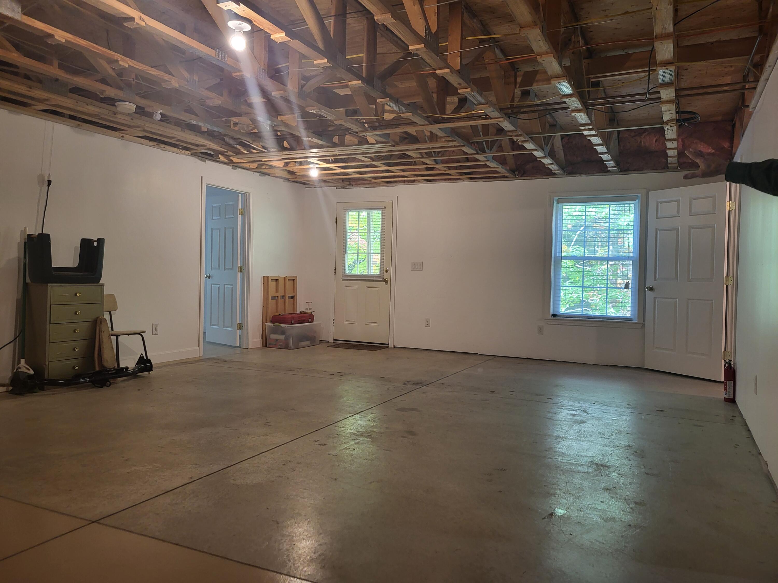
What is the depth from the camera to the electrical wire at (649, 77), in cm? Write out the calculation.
Edge pixels: (652, 46), (646, 100)
Physical size across the line of sight ≈ 33.9 cm
Size in pixels = sqrt((652 - 646)^2 + (100 - 46)^2) = 54 px
Focal length ≈ 580 px
Distance from the camera = focal length * physical size / size in pixels = 580 * 33.9 / 54 = 364.1 cm
